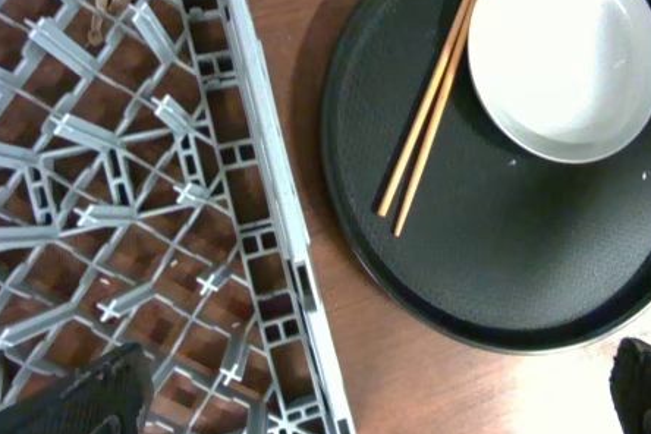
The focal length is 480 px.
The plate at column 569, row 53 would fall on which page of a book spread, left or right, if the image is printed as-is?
Right.
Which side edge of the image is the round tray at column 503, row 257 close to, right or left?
Right.
